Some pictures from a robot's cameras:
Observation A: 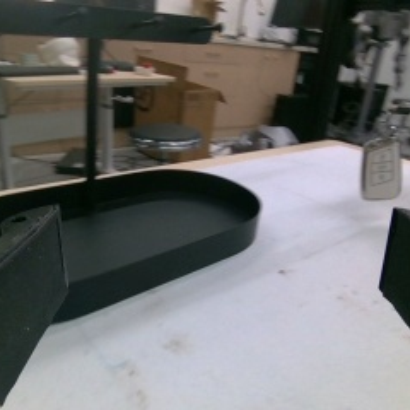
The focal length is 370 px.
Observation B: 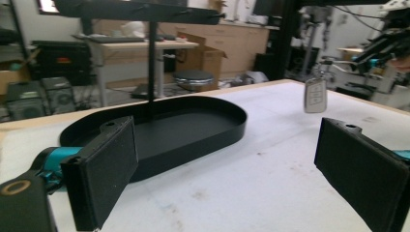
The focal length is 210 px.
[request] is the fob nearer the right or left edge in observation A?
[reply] Right.
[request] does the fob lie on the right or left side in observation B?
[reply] Right.
